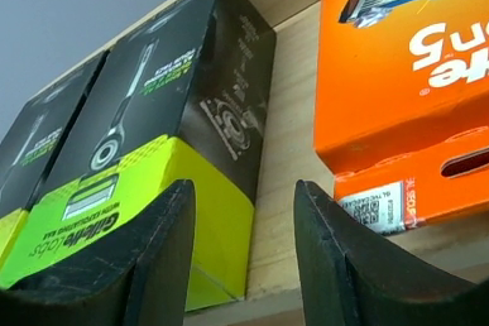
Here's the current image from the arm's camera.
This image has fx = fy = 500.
Q1. Distance the end effector must still advance to draw level with the orange box located at (488, 5)? Use a full sentence.
A1. The orange box located at (488, 5) lies ahead of the gripper tips, along the gripper axis, by 1.2 inches.

Q2. How far left or right of the fingertips is the orange box located at (488, 5)? Use a full sentence.
A2. The lateral offset of the orange box located at (488, 5) from the gripper fingertips is 2.7 inches right.

